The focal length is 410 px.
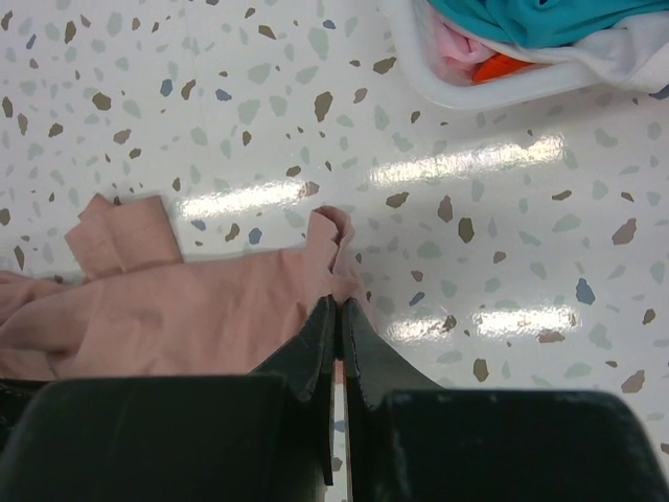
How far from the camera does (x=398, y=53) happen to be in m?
0.23

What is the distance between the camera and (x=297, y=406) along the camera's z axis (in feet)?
0.14

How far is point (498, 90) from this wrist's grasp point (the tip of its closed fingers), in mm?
151

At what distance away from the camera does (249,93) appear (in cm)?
35.4

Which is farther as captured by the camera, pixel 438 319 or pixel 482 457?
pixel 438 319

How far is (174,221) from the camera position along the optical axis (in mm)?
388

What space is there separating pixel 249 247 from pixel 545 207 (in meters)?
0.25

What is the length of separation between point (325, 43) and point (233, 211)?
16.3 cm

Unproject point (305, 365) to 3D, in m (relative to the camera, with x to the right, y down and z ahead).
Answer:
(-0.008, 0.022, 0.086)

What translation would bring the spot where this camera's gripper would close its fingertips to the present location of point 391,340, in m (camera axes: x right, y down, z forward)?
(0.044, 0.054, 0.209)

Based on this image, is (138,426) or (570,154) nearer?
(138,426)

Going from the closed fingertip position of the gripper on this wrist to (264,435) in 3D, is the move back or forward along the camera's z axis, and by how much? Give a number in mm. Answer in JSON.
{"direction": "back", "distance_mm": 114}

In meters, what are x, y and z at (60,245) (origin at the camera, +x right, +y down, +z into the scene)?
(-0.293, -0.013, 0.421)

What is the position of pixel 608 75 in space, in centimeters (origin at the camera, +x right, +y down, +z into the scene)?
(12.3, -8.4, 18.9)

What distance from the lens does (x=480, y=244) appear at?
331 mm

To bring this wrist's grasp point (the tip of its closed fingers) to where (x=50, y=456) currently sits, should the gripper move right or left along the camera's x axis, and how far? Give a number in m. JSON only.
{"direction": "left", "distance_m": 0.020}

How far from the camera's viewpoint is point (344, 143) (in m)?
0.34

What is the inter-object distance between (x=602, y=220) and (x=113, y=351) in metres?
0.44

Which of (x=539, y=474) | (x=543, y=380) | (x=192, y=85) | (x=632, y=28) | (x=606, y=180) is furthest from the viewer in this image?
(x=192, y=85)

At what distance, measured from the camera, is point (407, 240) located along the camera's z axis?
13.51 inches

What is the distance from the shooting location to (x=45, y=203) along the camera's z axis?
1.370ft

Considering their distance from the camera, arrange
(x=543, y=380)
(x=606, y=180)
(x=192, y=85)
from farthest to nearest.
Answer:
(x=192, y=85), (x=543, y=380), (x=606, y=180)

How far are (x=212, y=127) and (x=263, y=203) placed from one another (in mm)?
82

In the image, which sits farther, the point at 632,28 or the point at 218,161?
the point at 218,161

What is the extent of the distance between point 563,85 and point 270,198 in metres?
0.24

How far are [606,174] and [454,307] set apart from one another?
152 millimetres

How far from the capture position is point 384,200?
0.34 m
